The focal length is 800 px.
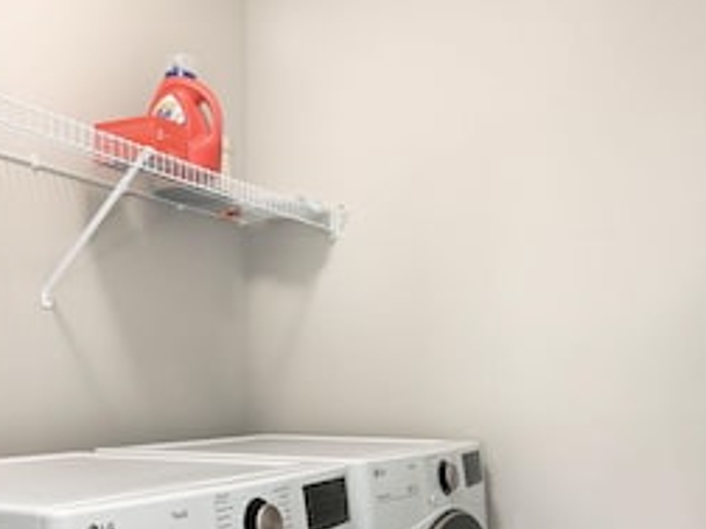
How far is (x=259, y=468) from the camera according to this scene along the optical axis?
4.45ft

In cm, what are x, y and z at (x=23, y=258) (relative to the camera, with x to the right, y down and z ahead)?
(-73, 0, 181)

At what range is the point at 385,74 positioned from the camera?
2437mm

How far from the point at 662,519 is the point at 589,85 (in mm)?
1116

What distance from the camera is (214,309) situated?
2383 mm

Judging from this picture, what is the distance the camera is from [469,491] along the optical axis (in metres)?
1.88

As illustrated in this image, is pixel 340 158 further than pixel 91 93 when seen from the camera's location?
Yes

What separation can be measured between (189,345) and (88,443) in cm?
45

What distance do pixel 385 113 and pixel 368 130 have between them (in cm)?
7

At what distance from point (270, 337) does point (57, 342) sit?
2.53 feet

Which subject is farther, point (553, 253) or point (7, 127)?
point (553, 253)

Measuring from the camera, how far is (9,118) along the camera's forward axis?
5.95ft

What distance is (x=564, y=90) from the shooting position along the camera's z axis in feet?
7.13

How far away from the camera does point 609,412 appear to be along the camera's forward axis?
198 centimetres

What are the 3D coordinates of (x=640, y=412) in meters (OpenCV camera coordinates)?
(0.72, 0.38, 1.95)

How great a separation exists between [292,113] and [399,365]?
33.9 inches

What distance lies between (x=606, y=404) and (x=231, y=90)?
4.86 feet

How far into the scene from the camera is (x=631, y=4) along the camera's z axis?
212 centimetres

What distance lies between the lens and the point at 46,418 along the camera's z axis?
180 cm

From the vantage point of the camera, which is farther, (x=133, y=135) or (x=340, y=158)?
(x=340, y=158)

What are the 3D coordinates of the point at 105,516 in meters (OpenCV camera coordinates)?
(-0.29, 0.30, 0.91)
